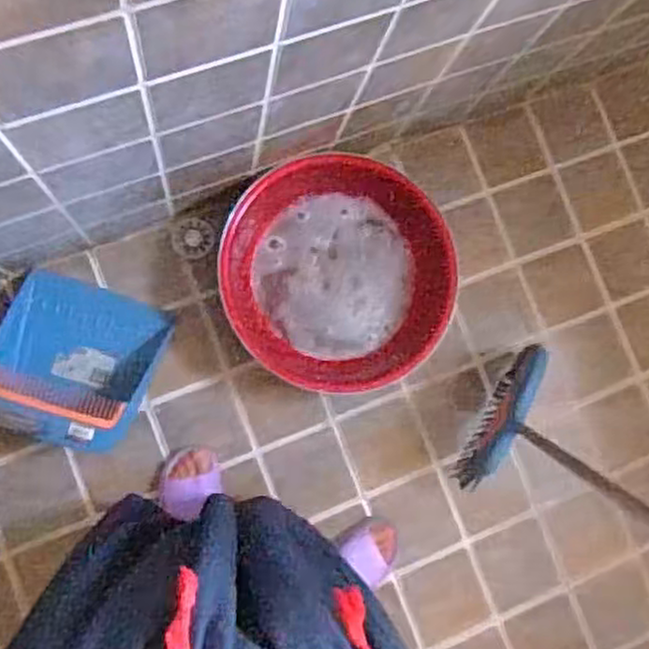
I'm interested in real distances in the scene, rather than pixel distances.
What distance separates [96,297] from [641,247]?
0.980m

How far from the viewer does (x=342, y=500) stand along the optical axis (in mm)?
1235

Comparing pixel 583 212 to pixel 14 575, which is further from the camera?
pixel 583 212

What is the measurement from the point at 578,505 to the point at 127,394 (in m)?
0.787

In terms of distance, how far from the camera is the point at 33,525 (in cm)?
120.3

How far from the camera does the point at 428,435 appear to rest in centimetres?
126.0

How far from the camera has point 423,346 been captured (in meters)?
1.228

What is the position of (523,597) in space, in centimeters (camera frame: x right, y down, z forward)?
(34.8, 47.9, 127.3)

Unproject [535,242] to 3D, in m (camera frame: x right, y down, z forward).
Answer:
(0.386, -0.151, 1.317)

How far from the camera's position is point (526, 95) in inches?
54.62

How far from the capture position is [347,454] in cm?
124.1

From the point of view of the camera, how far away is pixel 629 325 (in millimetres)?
1351

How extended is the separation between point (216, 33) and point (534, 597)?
3.508 feet

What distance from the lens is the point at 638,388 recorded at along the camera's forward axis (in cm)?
131.7

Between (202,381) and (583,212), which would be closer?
(202,381)

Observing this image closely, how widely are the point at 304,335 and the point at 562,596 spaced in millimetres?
642

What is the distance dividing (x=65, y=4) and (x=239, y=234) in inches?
25.93

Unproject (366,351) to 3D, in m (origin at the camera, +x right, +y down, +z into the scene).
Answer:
(0.073, 0.047, 1.243)

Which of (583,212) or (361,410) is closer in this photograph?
(361,410)

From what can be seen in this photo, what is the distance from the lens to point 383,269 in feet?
4.134

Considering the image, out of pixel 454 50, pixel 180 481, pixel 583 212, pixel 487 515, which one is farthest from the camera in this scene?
pixel 583 212

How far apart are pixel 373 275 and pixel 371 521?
1.381 ft

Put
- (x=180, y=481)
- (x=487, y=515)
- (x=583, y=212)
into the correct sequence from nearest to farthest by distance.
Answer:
(x=180, y=481) → (x=487, y=515) → (x=583, y=212)
